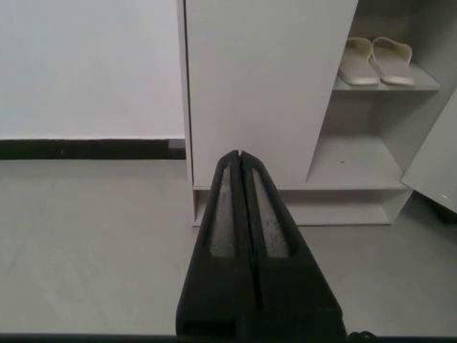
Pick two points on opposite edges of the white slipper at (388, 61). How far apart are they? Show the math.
Physical span: about 9.3 cm
Edge pixels: (370, 61), (409, 61)
Span in pixels = 409 - 370 = 39 px
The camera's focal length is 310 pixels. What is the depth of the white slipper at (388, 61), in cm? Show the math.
Depth = focal length * physical span / span in pixels = 310 * 9.3 / 39 = 73.9 cm
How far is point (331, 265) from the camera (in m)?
0.81
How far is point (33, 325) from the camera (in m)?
0.69
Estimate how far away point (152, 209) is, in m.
0.92
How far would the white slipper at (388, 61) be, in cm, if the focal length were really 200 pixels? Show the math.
Depth = focal length * physical span / span in pixels = 200 * 9.3 / 39 = 47.7 cm
